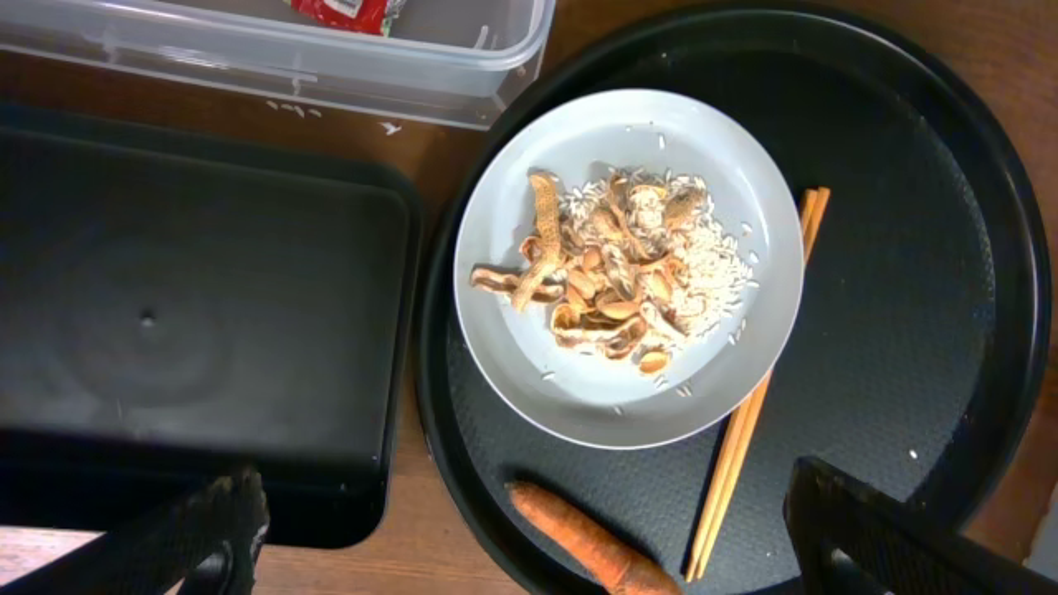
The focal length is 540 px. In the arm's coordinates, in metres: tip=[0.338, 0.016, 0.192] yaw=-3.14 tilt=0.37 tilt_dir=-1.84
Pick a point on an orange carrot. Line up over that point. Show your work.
Orange carrot: pixel (549, 514)
Spot straight below the gripper: (490, 329)
Error right in the image ≈ 0.033 m
Error up in the image ≈ -0.104 m
Image right, in the arm's axes = (cos(yaw), sin(yaw)) = (cos(-3.14), sin(-3.14)) = (-1.000, -0.002)
Image up, in the arm's axes = (-sin(yaw), cos(yaw)) = (0.002, -1.000)
Move = error right · image right + error up · image up = 0.033 · (-1.000, -0.002) + (-0.104) · (0.002, -1.000) = (-0.033, 0.104) m
New position = tip + move = (0.338, 0.016) + (-0.033, 0.104) = (0.305, 0.120) m
Distance to move = √((-0.033)² + 0.104²) = 0.109 m
Lined up to begin with (within 0.02 m)? 0.109 ≥ 0.02, so no
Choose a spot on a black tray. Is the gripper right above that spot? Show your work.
Black tray: pixel (901, 395)
Spot straight below the gripper: (490, 329)
Error right in the image ≈ 0.253 m
Error up in the image ≈ -0.044 m
Image right, in the arm's axes = (cos(yaw), sin(yaw)) = (cos(-3.14), sin(-3.14)) = (-1.000, -0.002)
Image up, in the arm's axes = (-sin(yaw), cos(yaw)) = (0.002, -1.000)
Move = error right · image right + error up · image up = 0.253 · (-1.000, -0.002) + (-0.044) · (0.002, -1.000) = (-0.253, 0.043) m
New position = tip + move = (0.338, 0.016) + (-0.253, 0.043) = (0.085, 0.059) m
Distance to move = √((-0.253)² + 0.043²) = 0.257 m
Lined up (within 0.02 m)? 0.257 ≥ 0.02, so no
